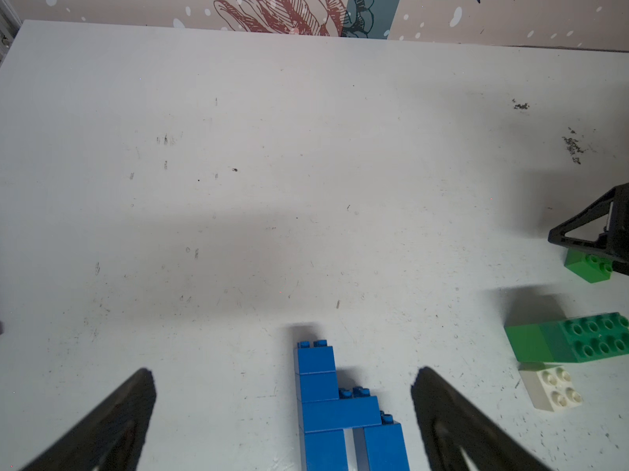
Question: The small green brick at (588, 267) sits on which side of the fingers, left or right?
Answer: The lateral correction needed for the small green brick at (588, 267) is to the right.

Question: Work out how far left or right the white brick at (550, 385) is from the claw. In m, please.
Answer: I need to move sideways to line up with the white brick at (550, 385), and the move is 0.247 metres to the right.

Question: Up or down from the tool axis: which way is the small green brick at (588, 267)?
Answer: In the end effector's frame, pointing straight at the small green brick at (588, 267) requires the gripper to move down.

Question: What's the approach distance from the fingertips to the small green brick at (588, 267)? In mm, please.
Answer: The fingertips would draw even with the small green brick at (588, 267) after a forward move of 187 millimetres.

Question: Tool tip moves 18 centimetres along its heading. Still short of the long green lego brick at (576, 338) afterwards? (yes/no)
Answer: no

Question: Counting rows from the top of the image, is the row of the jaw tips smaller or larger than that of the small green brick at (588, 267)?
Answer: The row number is larger for the jaw tips.

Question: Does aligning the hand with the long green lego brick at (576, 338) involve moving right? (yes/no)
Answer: yes

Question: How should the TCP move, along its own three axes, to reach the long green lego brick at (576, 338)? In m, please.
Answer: Measured from the fingertips in the tool frame, the long green lego brick at (576, 338) lies 0.252 metres to the right, 0.092 metres down and 0.100 metres forward.

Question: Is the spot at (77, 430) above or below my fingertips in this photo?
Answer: In the photo, the spot at (77, 430) is below the fingertips.

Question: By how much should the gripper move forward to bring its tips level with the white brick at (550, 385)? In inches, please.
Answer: Ignoring sideways offset, the white brick at (550, 385) is ahead of the fingertips along the gripper's axis by 3.7 inches.

